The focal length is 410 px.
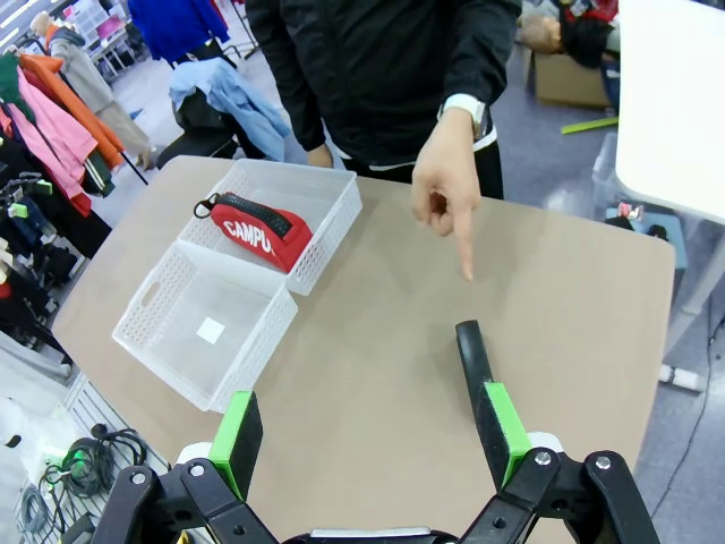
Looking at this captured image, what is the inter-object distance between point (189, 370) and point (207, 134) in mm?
1914

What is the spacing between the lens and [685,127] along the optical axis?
58.5 centimetres

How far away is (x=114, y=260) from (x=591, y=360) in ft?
3.290

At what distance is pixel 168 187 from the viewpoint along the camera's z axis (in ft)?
3.179

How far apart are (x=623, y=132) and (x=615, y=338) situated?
16.90 inches

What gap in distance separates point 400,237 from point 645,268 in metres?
0.375

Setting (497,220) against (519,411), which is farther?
(497,220)

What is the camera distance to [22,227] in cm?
138.8

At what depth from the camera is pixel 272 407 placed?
21.68 inches

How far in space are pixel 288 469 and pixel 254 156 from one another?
2104mm

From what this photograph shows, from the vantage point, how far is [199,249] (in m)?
0.665

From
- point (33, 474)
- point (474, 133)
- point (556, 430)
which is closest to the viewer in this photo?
point (556, 430)

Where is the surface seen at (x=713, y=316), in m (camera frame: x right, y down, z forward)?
(1.331, 0.138, 1.152)

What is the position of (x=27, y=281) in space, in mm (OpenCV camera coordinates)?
(-2390, 8, 2232)

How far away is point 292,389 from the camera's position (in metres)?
0.557

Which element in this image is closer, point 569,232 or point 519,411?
point 519,411

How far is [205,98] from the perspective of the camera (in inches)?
80.62

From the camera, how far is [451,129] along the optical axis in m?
0.454

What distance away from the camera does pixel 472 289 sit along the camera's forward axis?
55.2 cm

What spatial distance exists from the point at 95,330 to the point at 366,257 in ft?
2.054

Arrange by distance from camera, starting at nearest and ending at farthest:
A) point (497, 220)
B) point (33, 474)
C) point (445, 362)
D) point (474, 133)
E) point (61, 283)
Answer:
1. point (474, 133)
2. point (445, 362)
3. point (497, 220)
4. point (33, 474)
5. point (61, 283)

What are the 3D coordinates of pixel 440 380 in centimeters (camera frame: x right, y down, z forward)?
(9.6, 12.5, 50.0)

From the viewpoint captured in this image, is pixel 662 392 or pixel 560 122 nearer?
pixel 662 392
